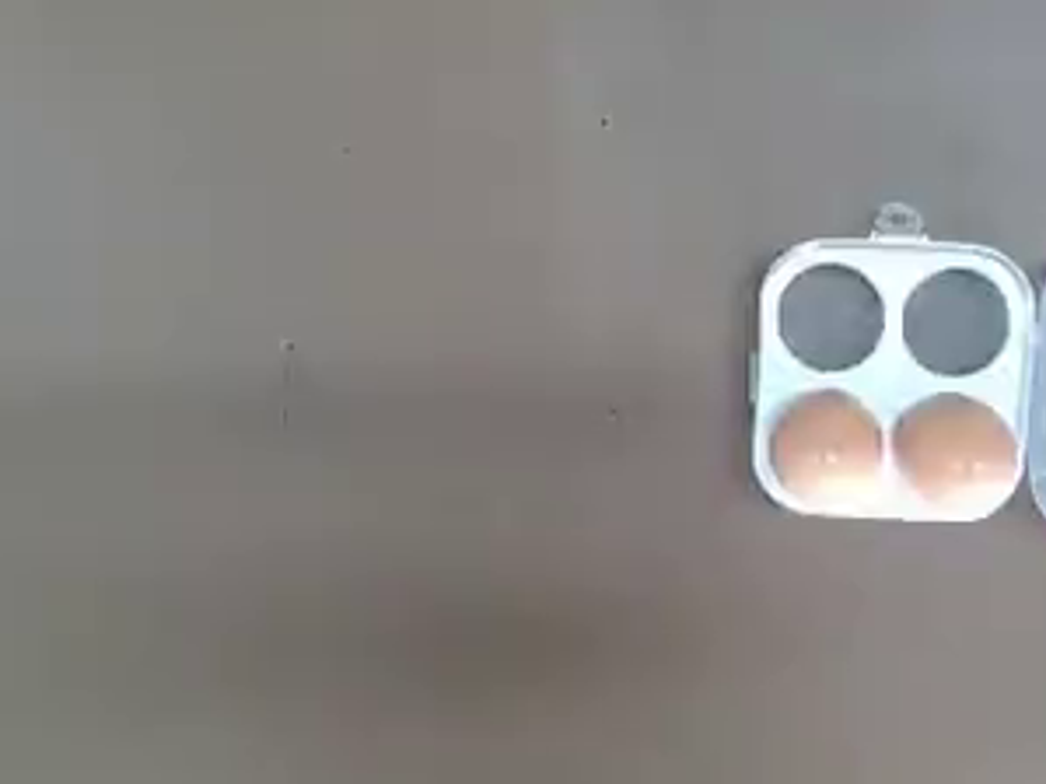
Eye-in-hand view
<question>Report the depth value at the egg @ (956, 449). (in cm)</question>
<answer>approx. 50.6 cm</answer>
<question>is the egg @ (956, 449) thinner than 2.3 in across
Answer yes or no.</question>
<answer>yes</answer>
